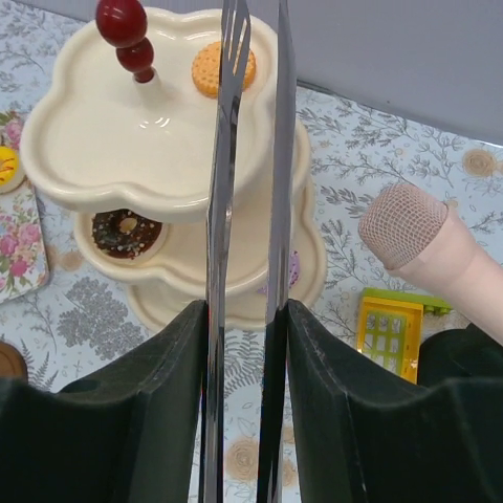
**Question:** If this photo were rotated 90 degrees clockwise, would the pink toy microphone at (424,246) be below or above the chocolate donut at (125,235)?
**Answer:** Below

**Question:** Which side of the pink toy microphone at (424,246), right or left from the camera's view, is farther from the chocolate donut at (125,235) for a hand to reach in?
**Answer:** Right

